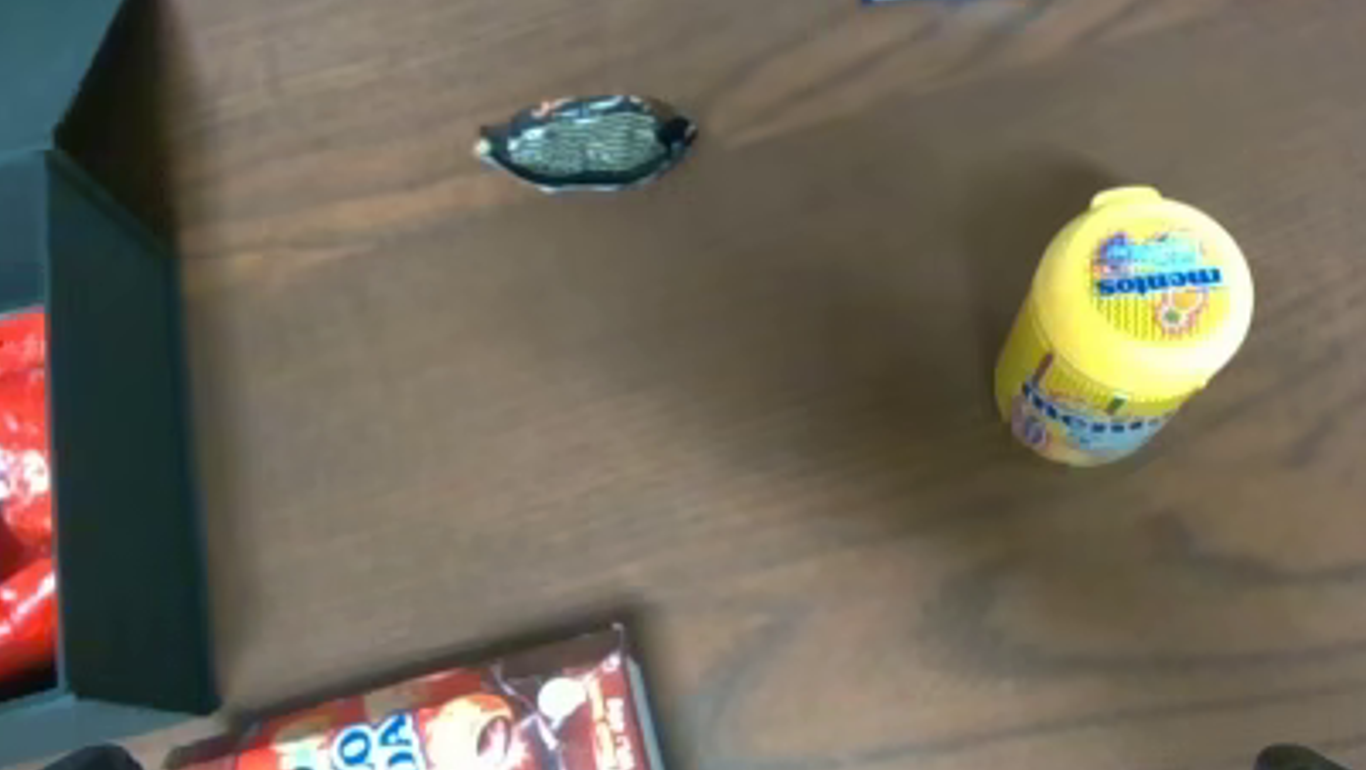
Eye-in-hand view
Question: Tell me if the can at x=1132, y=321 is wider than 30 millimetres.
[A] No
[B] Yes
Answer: [B]

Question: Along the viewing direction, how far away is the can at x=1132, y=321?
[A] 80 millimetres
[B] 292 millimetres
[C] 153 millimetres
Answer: [B]

